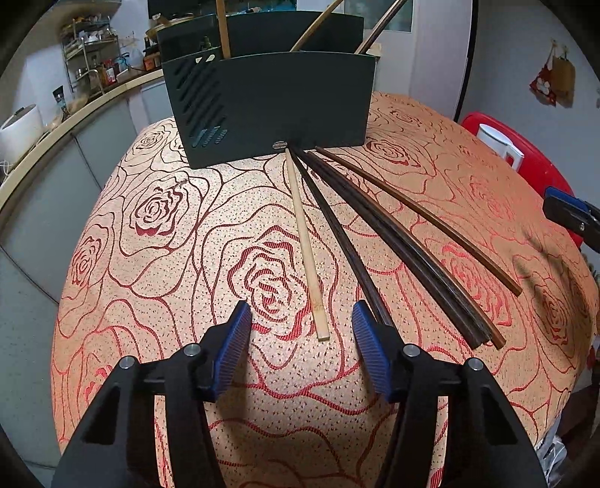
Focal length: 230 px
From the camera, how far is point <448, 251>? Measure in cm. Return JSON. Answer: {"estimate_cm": 15.3}
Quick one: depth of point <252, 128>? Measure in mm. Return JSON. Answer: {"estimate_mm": 208}
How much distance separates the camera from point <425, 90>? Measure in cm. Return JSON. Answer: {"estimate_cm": 68.7}
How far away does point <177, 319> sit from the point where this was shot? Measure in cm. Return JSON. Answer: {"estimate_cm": 12.3}
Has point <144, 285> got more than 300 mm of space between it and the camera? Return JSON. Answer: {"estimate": false}
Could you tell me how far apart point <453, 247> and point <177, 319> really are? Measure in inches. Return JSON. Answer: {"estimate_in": 8.1}
